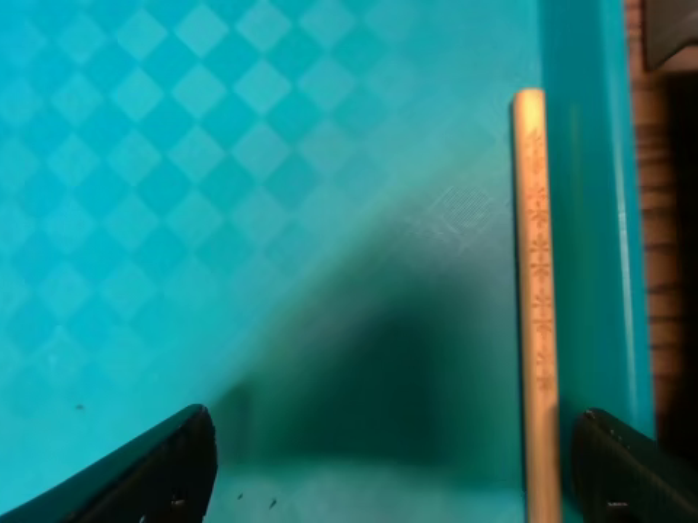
> Using the camera on the wrist, should the hand be nudged up or down to point right at the wooden stick?
up
